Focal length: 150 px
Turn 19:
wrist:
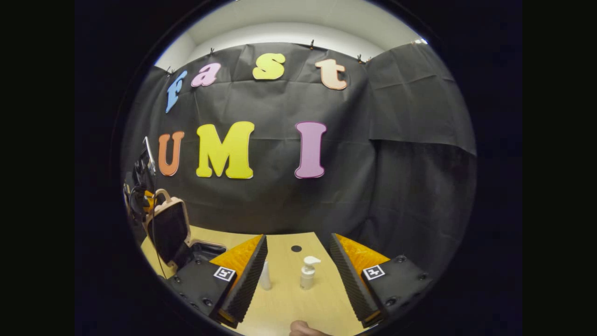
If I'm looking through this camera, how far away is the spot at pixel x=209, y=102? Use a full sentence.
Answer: Relative to the camera, the spot at pixel x=209, y=102 sits at a depth of 66.9 cm.
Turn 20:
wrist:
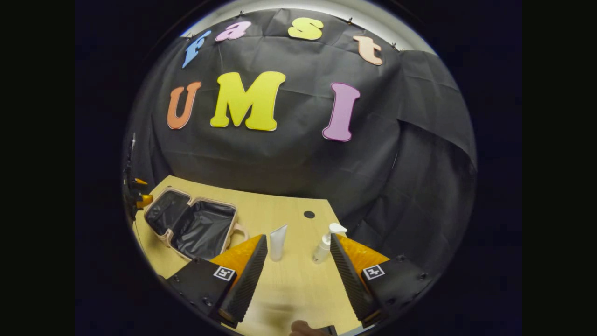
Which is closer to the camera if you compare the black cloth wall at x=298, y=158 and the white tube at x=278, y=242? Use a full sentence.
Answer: In this photo, of the black cloth wall at x=298, y=158 and the white tube at x=278, y=242, the one closer to the camera is the white tube.
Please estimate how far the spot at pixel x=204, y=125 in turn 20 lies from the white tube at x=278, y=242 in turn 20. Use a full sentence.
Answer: The Euclidean distance from the spot at pixel x=204, y=125 in turn 20 to the white tube at x=278, y=242 in turn 20 measures 70.8 cm.
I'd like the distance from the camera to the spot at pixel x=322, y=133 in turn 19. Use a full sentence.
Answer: The spot at pixel x=322, y=133 in turn 19 sits 79.2 cm from the camera.
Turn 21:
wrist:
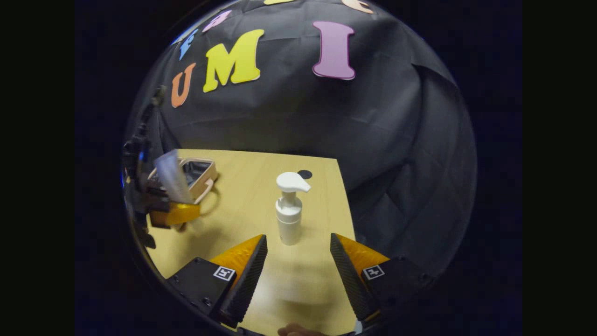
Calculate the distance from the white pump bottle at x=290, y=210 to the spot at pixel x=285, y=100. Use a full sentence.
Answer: The straight-line distance between the white pump bottle at x=290, y=210 and the spot at pixel x=285, y=100 is 54.0 cm.
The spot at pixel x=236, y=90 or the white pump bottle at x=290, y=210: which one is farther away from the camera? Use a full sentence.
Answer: Between the spot at pixel x=236, y=90 and the white pump bottle at x=290, y=210, the greater distance from the camera belongs to the spot at pixel x=236, y=90.
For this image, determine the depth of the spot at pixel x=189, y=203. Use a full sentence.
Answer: The z-distance from the camera to the spot at pixel x=189, y=203 is 21.6 cm.
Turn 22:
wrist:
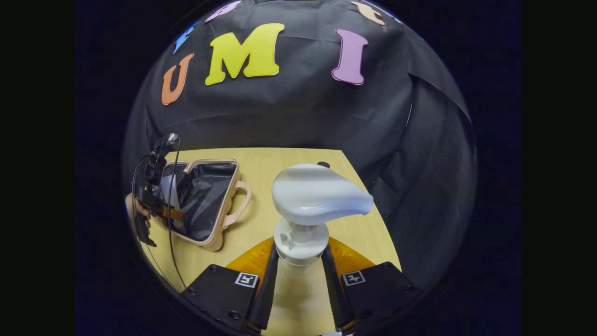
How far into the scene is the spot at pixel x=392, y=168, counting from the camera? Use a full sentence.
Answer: The spot at pixel x=392, y=168 lies at roughly 84.7 cm from the camera.
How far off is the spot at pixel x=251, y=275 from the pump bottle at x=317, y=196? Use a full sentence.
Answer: Taking depth into account, the pump bottle at x=317, y=196 and the spot at pixel x=251, y=275 are 6.8 cm apart.
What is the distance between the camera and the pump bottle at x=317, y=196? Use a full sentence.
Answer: Along the camera's viewing axis, the pump bottle at x=317, y=196 is 8.0 cm out.
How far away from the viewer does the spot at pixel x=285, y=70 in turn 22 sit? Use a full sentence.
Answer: Measured from the camera, the spot at pixel x=285, y=70 in turn 22 is 48.1 cm away.
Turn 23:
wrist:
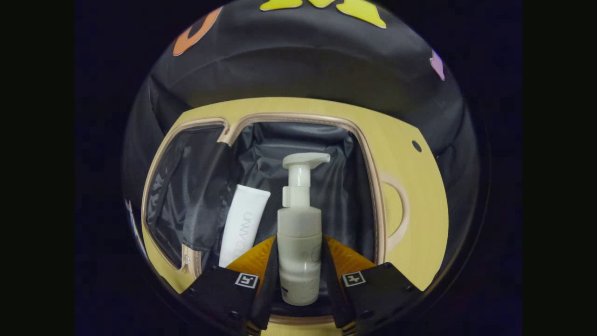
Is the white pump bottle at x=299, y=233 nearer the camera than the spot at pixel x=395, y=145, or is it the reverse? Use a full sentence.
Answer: From the camera's viewpoint, the closer of the white pump bottle at x=299, y=233 and the spot at pixel x=395, y=145 is the white pump bottle at x=299, y=233.
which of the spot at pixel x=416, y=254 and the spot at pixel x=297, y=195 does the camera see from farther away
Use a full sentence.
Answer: Comparing how far the spot at pixel x=416, y=254 and the spot at pixel x=297, y=195 are from the camera, the farther is the spot at pixel x=416, y=254.
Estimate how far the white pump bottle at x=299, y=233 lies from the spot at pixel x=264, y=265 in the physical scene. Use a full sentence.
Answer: The 3D distance between the spot at pixel x=264, y=265 and the white pump bottle at x=299, y=233 comes to 4.0 cm.
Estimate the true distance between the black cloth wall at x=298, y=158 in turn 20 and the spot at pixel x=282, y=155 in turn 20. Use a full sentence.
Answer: The spot at pixel x=282, y=155 in turn 20 lies at a distance from the black cloth wall at x=298, y=158 in turn 20 of about 8.5 cm.
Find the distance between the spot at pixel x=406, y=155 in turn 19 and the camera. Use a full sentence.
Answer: In camera coordinates, the spot at pixel x=406, y=155 in turn 19 has a depth of 73.0 cm.
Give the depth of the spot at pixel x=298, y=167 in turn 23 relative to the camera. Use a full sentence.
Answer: From the lens, the spot at pixel x=298, y=167 in turn 23 is about 13.0 cm away.
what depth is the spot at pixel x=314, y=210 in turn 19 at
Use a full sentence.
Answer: Seen from the camera, the spot at pixel x=314, y=210 in turn 19 lies at a depth of 87.4 cm.
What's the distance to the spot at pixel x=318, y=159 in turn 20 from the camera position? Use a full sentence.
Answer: The z-distance from the camera to the spot at pixel x=318, y=159 in turn 20 is 78.0 cm.
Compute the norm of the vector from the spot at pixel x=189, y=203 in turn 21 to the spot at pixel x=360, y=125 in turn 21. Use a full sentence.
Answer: From the spot at pixel x=189, y=203 in turn 21 to the spot at pixel x=360, y=125 in turn 21 it is 68.7 cm.
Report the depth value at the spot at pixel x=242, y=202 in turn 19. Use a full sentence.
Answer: The spot at pixel x=242, y=202 in turn 19 lies at roughly 79.7 cm from the camera.
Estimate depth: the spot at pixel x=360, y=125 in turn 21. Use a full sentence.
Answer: In camera coordinates, the spot at pixel x=360, y=125 in turn 21 has a depth of 59.7 cm.
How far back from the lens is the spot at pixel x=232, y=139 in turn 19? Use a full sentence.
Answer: From where the picture was taken, the spot at pixel x=232, y=139 in turn 19 is about 73.3 cm away.
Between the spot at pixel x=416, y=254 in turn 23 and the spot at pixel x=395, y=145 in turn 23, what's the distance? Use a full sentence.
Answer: As the crow flies, the spot at pixel x=416, y=254 in turn 23 to the spot at pixel x=395, y=145 in turn 23 is 29.5 cm.
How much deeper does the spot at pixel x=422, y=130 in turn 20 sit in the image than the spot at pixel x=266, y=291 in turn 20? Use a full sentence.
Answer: Along the viewing axis, the spot at pixel x=422, y=130 in turn 20 lies beyond the spot at pixel x=266, y=291 in turn 20 by 33.1 cm.
